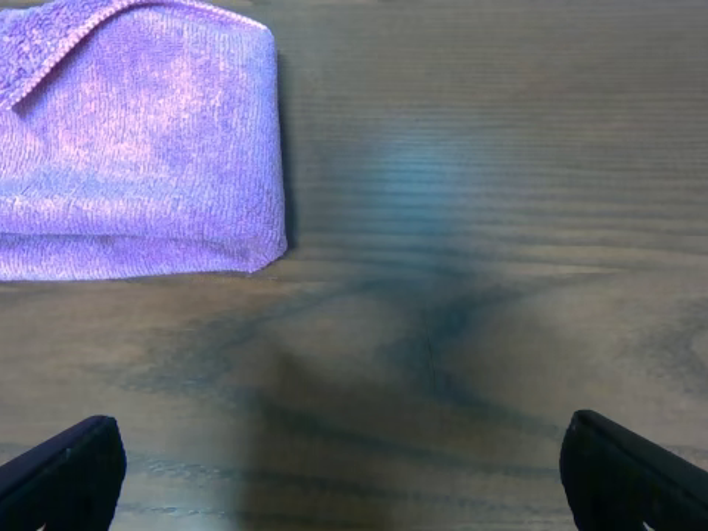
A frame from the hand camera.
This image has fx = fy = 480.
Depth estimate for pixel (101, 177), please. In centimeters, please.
19.7
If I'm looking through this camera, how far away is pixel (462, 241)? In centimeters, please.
22.3
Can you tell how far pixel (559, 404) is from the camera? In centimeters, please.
19.4
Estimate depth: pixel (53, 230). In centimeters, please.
18.8
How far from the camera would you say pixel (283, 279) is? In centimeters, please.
21.3
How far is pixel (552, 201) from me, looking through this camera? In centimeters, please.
23.2
